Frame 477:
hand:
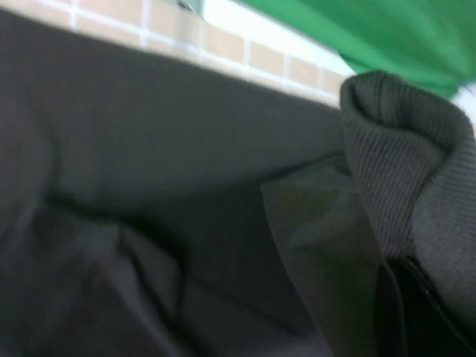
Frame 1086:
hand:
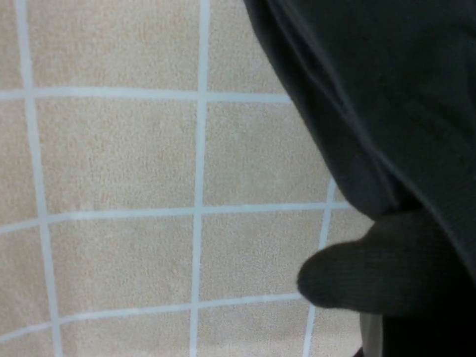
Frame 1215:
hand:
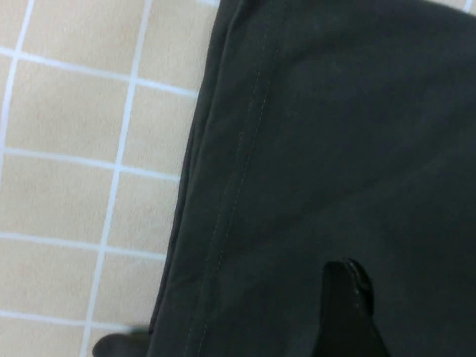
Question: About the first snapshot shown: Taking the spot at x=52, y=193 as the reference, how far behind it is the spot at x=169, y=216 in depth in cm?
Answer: 4.8cm

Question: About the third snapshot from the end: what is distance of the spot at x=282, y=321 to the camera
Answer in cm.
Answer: 37.4cm

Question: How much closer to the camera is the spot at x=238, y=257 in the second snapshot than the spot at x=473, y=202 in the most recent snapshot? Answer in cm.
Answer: 5.8cm

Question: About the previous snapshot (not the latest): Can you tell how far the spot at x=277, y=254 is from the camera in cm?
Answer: 16.8cm

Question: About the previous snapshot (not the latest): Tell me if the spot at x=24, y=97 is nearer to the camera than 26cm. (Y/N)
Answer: Y

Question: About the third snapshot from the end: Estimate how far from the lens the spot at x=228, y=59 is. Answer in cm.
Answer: 35.4cm

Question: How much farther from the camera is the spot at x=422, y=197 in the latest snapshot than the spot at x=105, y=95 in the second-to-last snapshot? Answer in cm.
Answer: 8.7cm

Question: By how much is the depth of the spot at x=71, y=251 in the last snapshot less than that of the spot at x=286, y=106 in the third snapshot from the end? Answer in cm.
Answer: 18.0cm

